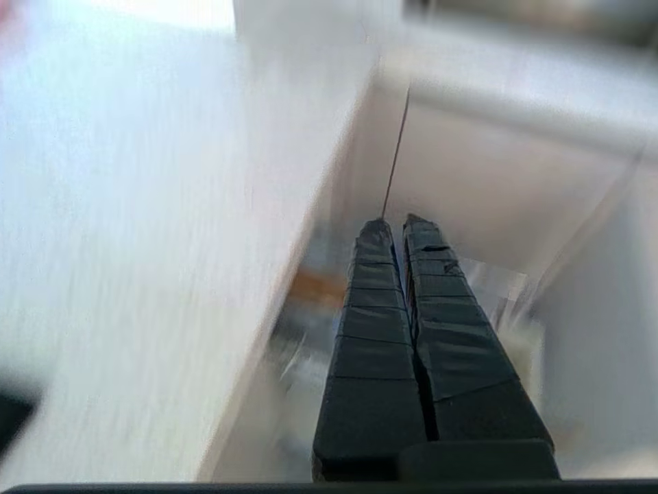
Who's farther from the camera here, the surface at (637, 91) or the surface at (66, 176)?
Answer:
The surface at (637, 91).
How far into the scene is the surface at (617, 189), counting from the camera? Say it as you would aloud.
Answer:
Five hundred seventy millimetres.
Which is nearer to us in this shot, the surface at (561, 121) or the surface at (327, 305)?
Answer:
The surface at (561, 121).
Please report the distance between the lens and the surface at (469, 62). Say it as you would aloud.
Answer:
Four hundred seventy-seven millimetres.
Give the depth of the surface at (166, 349) relative to the camera. Say it as you would aloud.
Answer:
Two hundred ninety-four millimetres.
